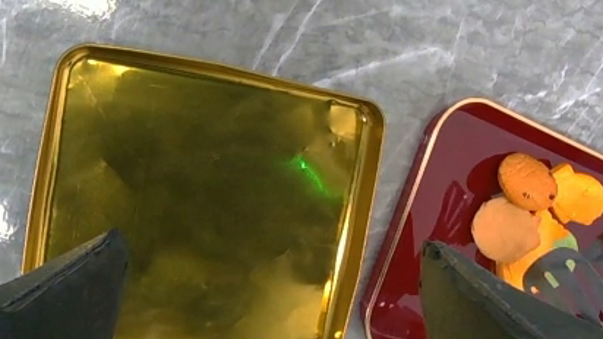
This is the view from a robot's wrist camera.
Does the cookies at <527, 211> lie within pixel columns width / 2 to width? yes
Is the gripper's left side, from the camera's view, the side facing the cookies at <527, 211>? no
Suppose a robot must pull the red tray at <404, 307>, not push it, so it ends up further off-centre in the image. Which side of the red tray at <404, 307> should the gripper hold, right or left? right
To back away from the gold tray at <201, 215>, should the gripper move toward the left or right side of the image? right
